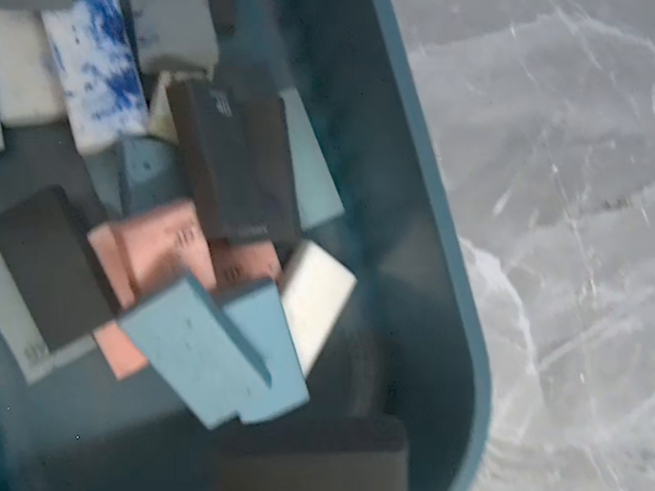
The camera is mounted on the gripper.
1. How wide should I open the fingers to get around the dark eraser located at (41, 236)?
The real width of the dark eraser located at (41, 236) is roughly 27 millimetres.
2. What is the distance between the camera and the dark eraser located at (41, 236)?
The range from the camera to the dark eraser located at (41, 236) is 201 millimetres.
